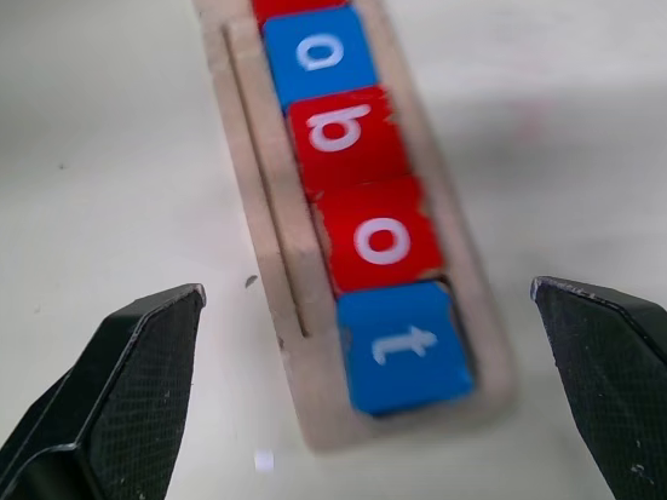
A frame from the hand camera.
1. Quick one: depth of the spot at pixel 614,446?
about 7.6 cm
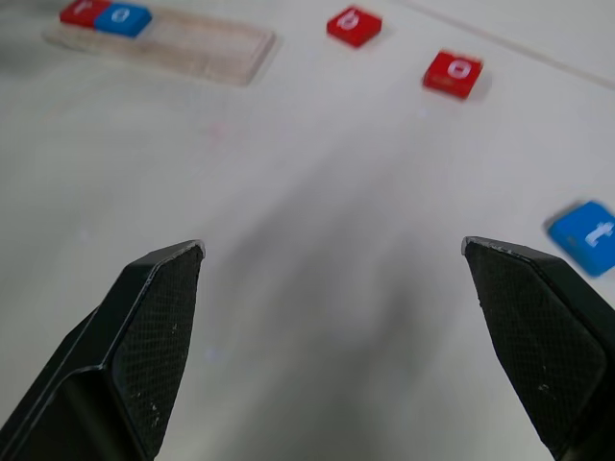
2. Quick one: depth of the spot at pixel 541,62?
about 25.6 cm
